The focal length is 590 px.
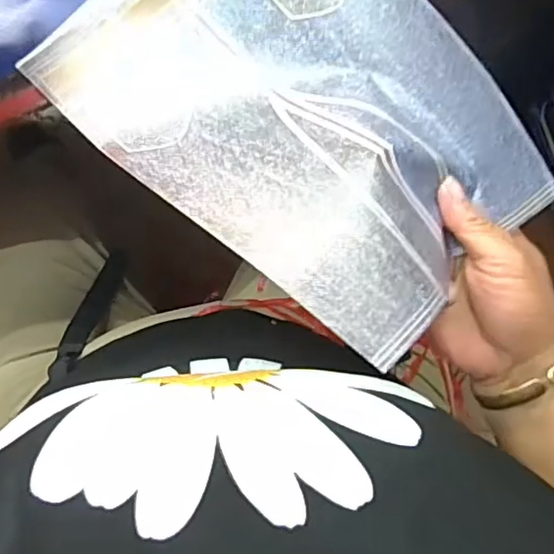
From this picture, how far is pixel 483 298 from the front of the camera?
0.34m

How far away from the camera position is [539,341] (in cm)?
34.2

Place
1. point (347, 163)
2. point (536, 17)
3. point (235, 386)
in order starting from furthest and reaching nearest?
point (536, 17) → point (347, 163) → point (235, 386)

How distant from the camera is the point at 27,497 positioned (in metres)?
0.20

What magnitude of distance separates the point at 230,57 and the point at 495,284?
0.20 m

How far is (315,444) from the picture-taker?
23.3cm

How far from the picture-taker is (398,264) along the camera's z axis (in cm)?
29.9

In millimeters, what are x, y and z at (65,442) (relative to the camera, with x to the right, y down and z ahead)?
(-82, 64, 217)

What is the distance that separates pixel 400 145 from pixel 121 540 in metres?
0.25

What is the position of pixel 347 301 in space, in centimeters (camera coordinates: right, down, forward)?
(3.1, 1.1, 28.6)

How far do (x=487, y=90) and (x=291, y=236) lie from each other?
14.0 centimetres

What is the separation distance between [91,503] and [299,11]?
1.010 feet

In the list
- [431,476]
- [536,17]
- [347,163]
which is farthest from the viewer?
[536,17]

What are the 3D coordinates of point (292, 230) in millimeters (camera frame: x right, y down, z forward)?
(7, -24, 300)

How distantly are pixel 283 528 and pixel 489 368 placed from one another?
0.639 ft

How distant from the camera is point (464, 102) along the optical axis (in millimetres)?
353

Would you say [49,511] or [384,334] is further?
[384,334]

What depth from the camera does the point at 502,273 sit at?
334mm

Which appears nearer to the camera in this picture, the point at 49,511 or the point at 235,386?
the point at 49,511

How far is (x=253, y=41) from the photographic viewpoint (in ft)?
1.20

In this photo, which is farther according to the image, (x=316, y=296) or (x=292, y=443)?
(x=316, y=296)

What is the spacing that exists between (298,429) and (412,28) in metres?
0.25

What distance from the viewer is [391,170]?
0.32m
